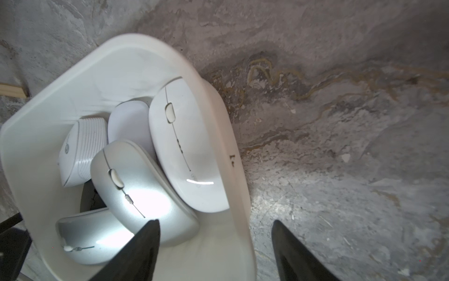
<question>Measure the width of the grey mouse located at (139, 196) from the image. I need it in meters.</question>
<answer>0.056 m</answer>
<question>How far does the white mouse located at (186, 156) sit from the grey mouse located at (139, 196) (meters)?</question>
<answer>0.051 m</answer>
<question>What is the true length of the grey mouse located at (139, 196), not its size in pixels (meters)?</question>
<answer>0.104 m</answer>
